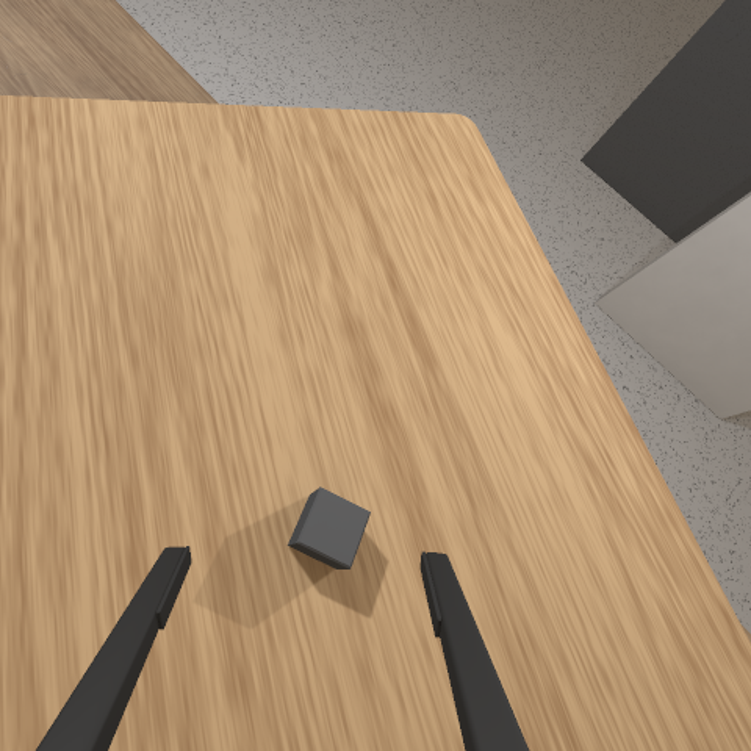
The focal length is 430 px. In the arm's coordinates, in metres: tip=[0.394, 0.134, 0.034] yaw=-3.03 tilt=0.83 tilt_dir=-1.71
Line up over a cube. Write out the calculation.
Cube: at (330, 529)
Going straight down, the gripper lands at: (266, 560)
Offset right in the picture ≈ 0.028 m
Offset up in the picture ≈ 0.014 m
Picture right, in the arm's axes = (cos(yaw), sin(yaw)) = (cos(-3.03), sin(-3.03)) = (-0.994, -0.111)
Picture up, in the arm's axes = (-sin(yaw), cos(yaw)) = (0.111, -0.994)
Move = offset right × picture right + offset up × picture up = 0.028 × (-0.994, -0.111) + 0.014 × (0.111, -0.994) = (-0.026, -0.017) m
New position = tip + move = (0.394, 0.134) + (-0.026, -0.017) = (0.368, 0.117) m
Length of the move = √((-0.026)² + (-0.017)²) = 0.031 m
Lined up already (within 0.02 m)? 0.031 ≥ 0.02, so no
